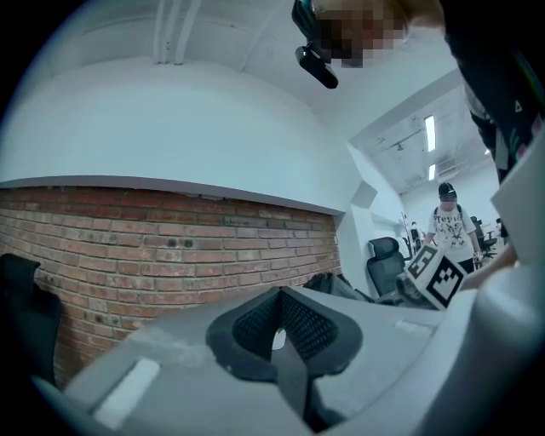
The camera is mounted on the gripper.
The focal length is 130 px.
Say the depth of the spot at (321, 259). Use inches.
33.0 inches
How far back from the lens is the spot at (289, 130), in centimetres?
89.3 centimetres
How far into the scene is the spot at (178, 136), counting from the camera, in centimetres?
43.8 centimetres
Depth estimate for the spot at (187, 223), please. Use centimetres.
50.0 centimetres
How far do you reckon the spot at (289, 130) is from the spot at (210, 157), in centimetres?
70.4 centimetres
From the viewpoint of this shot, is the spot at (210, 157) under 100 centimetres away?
Yes
